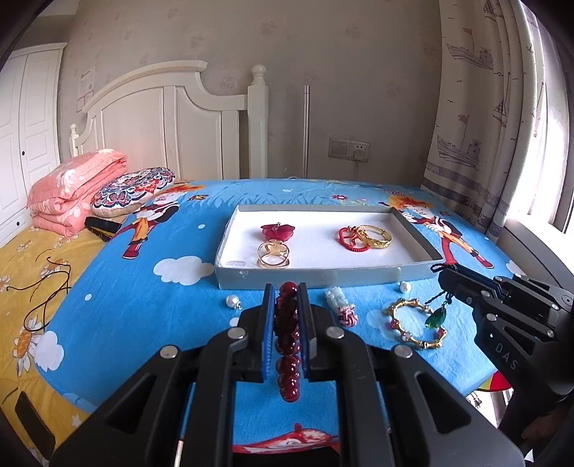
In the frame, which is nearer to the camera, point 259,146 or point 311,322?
point 311,322

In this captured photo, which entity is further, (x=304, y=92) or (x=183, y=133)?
(x=183, y=133)

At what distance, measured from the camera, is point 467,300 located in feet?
0.380

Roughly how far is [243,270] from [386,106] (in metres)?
0.907

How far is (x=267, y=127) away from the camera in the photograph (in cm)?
86.8

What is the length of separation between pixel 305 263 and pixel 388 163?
799 mm

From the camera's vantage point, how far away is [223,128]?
84.9 centimetres

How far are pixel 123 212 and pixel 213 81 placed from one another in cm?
68.6

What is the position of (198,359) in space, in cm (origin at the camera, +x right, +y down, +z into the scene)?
(-3.1, 4.3, 6.5)

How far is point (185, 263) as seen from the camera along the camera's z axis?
10.97 inches

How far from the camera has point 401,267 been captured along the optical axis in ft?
0.781

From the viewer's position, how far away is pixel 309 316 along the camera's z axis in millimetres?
84

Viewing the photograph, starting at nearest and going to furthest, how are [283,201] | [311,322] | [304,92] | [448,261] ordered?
[311,322]
[448,261]
[283,201]
[304,92]

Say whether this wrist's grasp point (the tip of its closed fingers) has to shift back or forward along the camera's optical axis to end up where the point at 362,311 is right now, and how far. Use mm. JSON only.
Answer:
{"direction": "forward", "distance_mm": 87}

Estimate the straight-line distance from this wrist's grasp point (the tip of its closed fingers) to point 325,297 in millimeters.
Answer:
112

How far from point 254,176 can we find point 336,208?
24.23 inches

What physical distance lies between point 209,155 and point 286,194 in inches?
23.73

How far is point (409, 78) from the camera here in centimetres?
65.7

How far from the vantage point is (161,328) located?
0.612ft

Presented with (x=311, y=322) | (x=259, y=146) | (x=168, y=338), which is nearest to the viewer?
(x=311, y=322)

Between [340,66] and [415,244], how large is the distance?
80.5 cm

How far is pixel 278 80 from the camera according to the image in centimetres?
76.1

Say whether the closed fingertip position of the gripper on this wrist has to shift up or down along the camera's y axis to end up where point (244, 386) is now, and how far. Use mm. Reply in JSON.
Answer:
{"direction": "down", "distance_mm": 85}

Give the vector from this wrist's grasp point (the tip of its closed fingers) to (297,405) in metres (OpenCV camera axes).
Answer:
(0.009, 0.094, 0.003)

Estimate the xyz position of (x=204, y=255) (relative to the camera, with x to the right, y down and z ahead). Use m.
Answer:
(-0.116, 0.027, 0.299)

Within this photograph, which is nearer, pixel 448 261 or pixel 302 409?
pixel 302 409

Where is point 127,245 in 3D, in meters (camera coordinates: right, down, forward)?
(-0.274, 0.015, 0.310)
